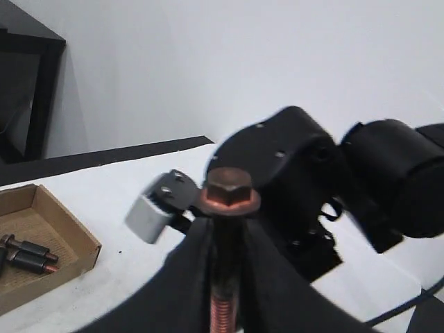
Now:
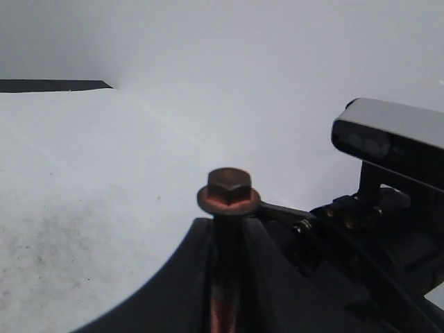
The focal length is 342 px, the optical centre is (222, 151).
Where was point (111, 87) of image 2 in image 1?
[212, 142]
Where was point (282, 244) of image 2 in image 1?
moved
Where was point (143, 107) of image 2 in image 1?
hidden
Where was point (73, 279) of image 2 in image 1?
out of view
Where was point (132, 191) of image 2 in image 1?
hidden
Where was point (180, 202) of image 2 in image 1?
hidden
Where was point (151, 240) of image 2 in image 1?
hidden
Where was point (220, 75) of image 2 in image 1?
hidden
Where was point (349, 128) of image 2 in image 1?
moved
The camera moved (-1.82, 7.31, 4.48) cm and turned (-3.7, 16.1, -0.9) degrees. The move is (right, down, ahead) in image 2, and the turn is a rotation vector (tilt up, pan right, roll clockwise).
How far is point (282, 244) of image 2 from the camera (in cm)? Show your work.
Same point in image 1: it moved, so can't triangulate
Depth by eye ≈ 17.3 cm
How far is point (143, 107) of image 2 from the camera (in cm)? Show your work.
Same point in image 1: hidden, so can't triangulate
Depth by eye ≈ 87.2 cm
